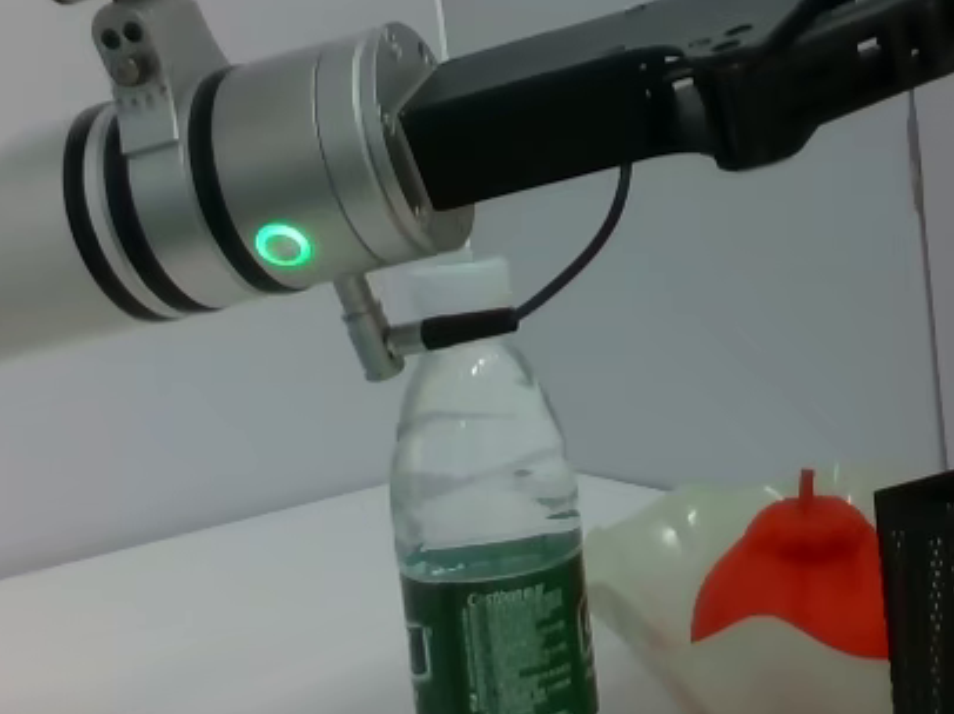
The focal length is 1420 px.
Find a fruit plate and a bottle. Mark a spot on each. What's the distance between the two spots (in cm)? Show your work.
Fruit plate: at (680, 588), depth ≈ 56.7 cm
Bottle: at (492, 578), depth ≈ 42.9 cm
Difference across the image ≈ 7.5 cm
Depth difference = 56.7 - 42.9 = 13.8 cm
Distance = sqrt(difference across the image^2 + depth difference^2) = sqrt(7.5^2 + 13.8^2) = 15.7 cm
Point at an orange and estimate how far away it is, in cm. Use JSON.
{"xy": [816, 569], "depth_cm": 49.6}
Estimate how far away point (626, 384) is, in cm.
87.0
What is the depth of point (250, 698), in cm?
58.5
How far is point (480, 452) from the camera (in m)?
0.434
